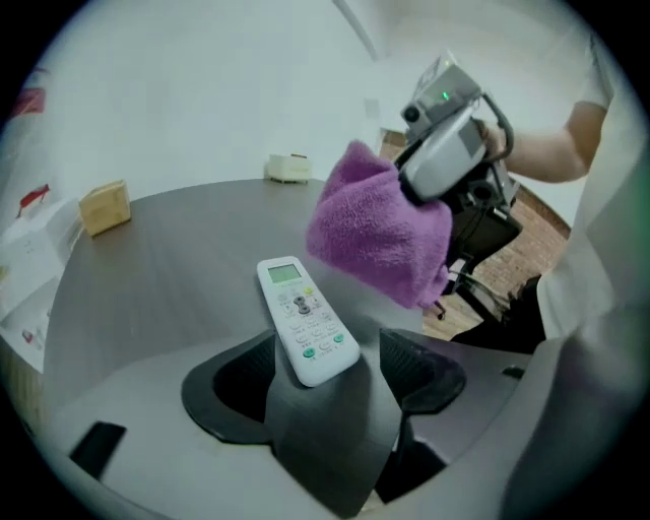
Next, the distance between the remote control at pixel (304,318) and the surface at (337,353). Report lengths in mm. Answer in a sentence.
distance from the remote control at pixel (304,318) to the surface at (337,353) is roughly 36 millimetres

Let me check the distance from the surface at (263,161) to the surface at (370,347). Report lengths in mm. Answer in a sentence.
The distance from the surface at (263,161) to the surface at (370,347) is 863 millimetres.

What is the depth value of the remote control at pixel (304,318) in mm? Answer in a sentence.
The depth at the remote control at pixel (304,318) is 113 millimetres.

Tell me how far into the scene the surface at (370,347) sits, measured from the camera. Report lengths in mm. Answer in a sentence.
By my estimate, the surface at (370,347) is 121 millimetres from the camera.

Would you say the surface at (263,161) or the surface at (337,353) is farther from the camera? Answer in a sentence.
Given the surface at (263,161) and the surface at (337,353), the farther one from the lens is the surface at (263,161).

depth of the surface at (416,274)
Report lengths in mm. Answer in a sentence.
Seen from the camera, the surface at (416,274) lies at a depth of 93 millimetres.

